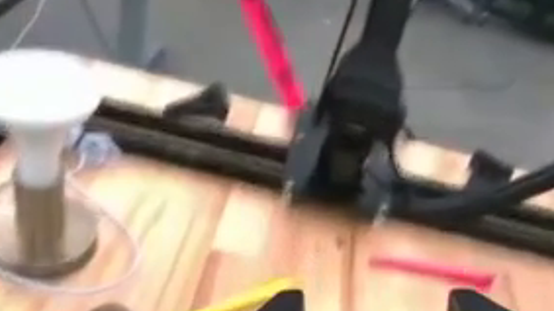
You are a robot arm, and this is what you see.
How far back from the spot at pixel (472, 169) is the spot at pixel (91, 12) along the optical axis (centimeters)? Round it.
217 centimetres

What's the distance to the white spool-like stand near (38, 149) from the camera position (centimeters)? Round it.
52 centimetres

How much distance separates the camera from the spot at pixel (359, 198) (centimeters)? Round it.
72 centimetres

